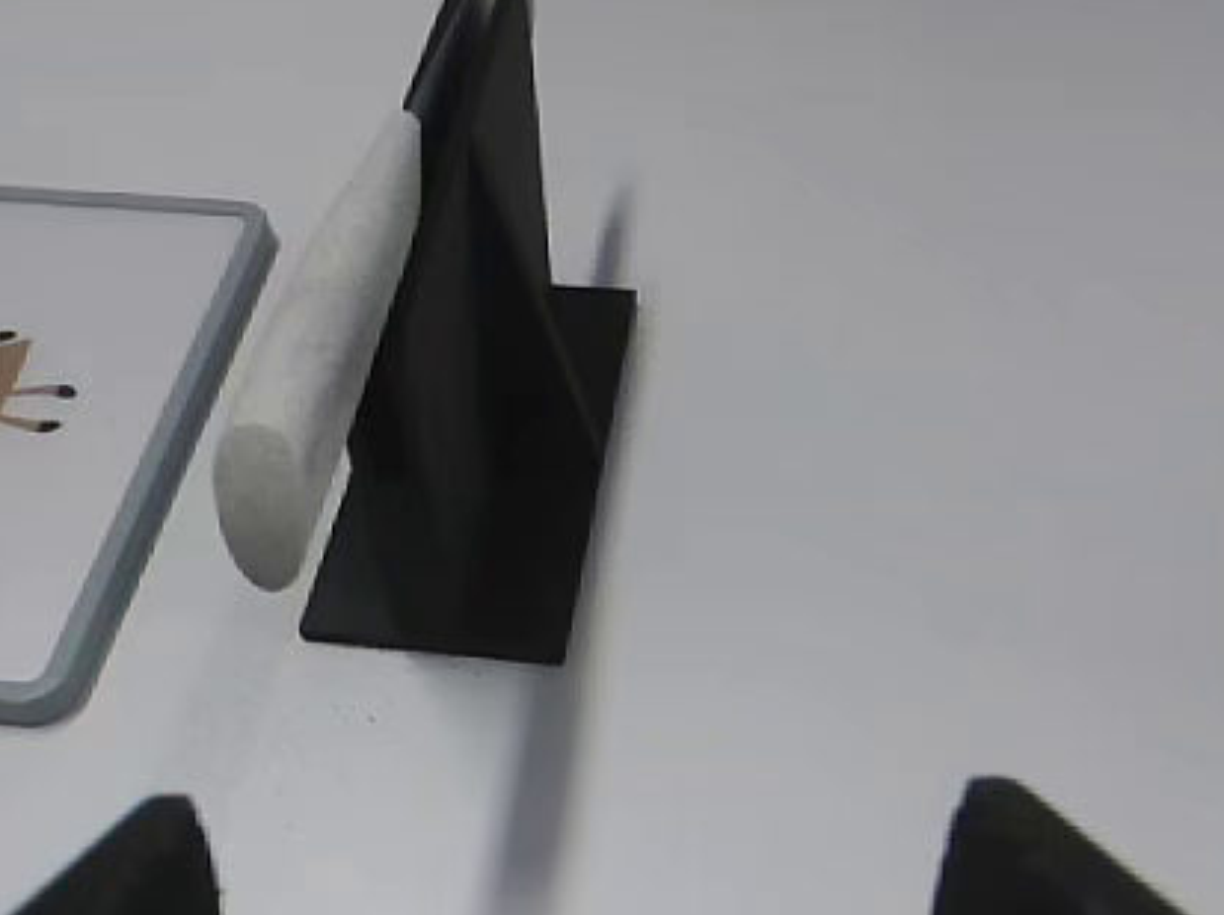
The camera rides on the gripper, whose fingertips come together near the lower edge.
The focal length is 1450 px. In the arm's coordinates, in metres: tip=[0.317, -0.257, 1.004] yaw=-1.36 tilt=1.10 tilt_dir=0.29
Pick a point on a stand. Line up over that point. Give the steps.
Stand: pixel (484, 389)
Going straight down, the gripper lands: below the image
Gap right in the image ~ -0.050 m
Gap up in the image ~ 0.250 m
Image right, in the arm's axes = (cos(yaw), sin(yaw)) = (cos(-1.36), sin(-1.36)) = (0.209, -0.978)
Image up, in the arm's axes = (-sin(yaw), cos(yaw)) = (0.978, 0.209)
Move = gap right * image right + gap up * image up = -0.050 * (0.209, -0.978) + 0.250 * (0.978, 0.209) = (0.234, 0.101) m
Goal = tip + move = (0.317, -0.257) + (0.234, 0.101) = (0.551, -0.156) m
Distance to move = sqrt(0.234**2 + 0.101**2) = 0.255 m
Already lined up (within 0.02 m)? 0.255 >= 0.02, so no
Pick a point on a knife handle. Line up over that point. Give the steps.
Knife handle: pixel (309, 359)
Going straight down, the gripper lands: below the image
Gap right in the image ~ -0.063 m
Gap up in the image ~ 0.160 m
Image right, in the arm's axes = (cos(yaw), sin(yaw)) = (cos(-1.36), sin(-1.36)) = (0.209, -0.978)
Image up, in the arm's axes = (-sin(yaw), cos(yaw)) = (0.978, 0.209)
Move = gap right * image right + gap up * image up = -0.063 * (0.209, -0.978) + 0.160 * (0.978, 0.209) = (0.143, 0.095) m
Goal = tip + move = (0.317, -0.257) + (0.143, 0.095) = (0.460, -0.162) m
Distance to move = sqrt(0.143**2 + 0.095**2) = 0.172 m
Already lined up (within 0.02 m)? 0.172 >= 0.02, so no
